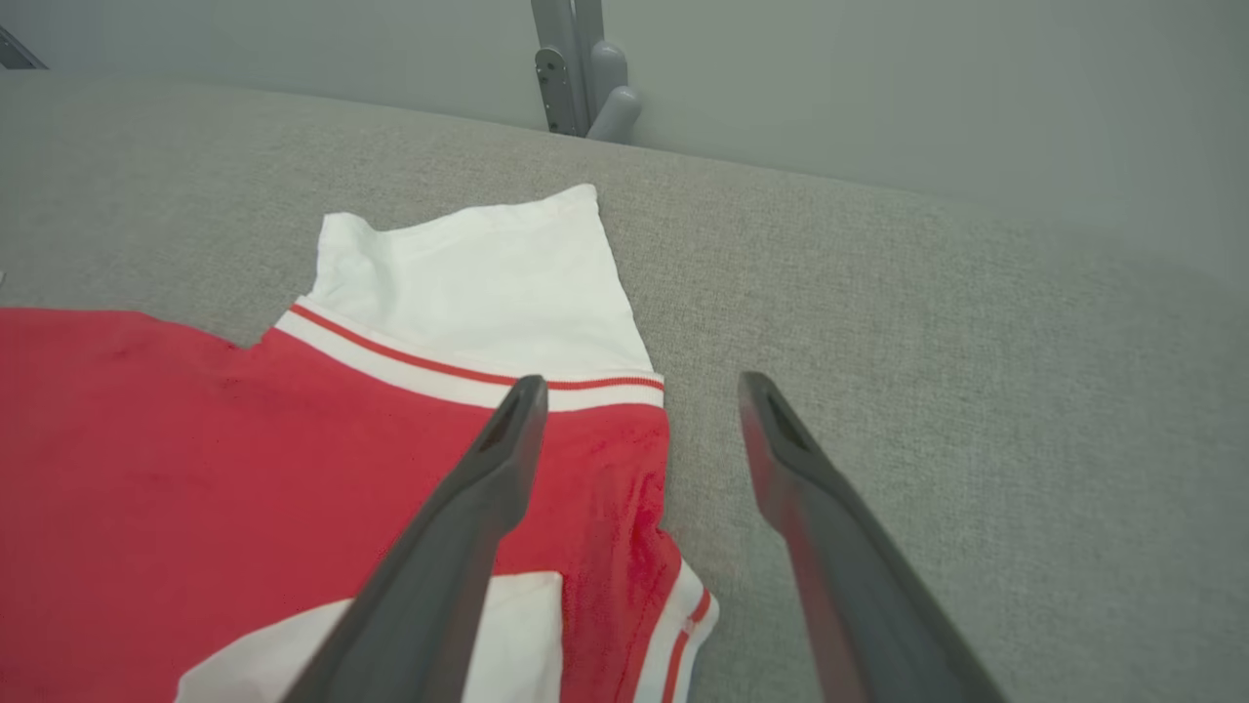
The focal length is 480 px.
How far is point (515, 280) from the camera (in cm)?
21.3
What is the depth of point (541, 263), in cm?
21.7
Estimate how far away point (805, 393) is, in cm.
18.6
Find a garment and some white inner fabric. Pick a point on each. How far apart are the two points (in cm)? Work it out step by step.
Garment: at (222, 470), depth ≈ 17.6 cm
White inner fabric: at (488, 284), depth ≈ 21.3 cm
Gap across the image ≈ 11.7 cm
Depth gap = 21.3 - 17.6 = 3.7 cm
Distance = √(gap across the image² + depth gap²) = √(11.7² + 3.7²) = 12.3 cm
